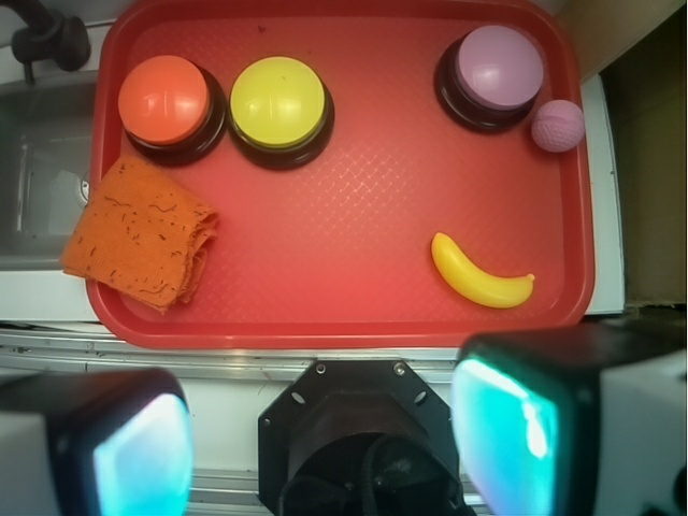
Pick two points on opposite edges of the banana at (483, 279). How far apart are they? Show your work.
Real size ≈ 9.1 cm
Edges: (432, 255), (527, 299)
Apparent size = sqrt((527 - 432)^2 + (299 - 255)^2) = 105 px
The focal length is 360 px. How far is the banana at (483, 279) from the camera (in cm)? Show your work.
Depth = focal length * real size / apparent size = 360 * 9.1 / 105 = 31.2 cm
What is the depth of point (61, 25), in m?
0.280
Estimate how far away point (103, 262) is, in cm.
27.2
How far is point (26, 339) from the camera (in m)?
0.299
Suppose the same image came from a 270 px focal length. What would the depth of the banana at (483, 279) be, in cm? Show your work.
Depth = focal length * real size / apparent size = 270 * 9.1 / 105 = 23.4 cm
